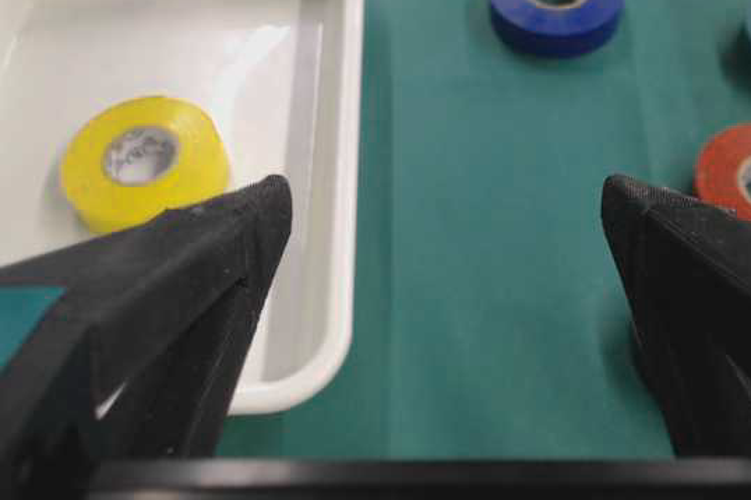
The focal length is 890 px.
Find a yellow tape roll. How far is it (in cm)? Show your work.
Pixel: (150, 157)
Edge pixels: (63, 188), (215, 132)
Apparent size = sqrt((215 - 63)^2 + (188 - 132)^2) = 162 px
Actual size ≈ 7.3 cm
Depth = focal length * actual size / apparent size = 890 * 7.3 / 162 = 40.1 cm
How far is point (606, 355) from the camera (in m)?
0.375
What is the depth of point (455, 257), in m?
0.407
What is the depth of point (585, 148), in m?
0.444
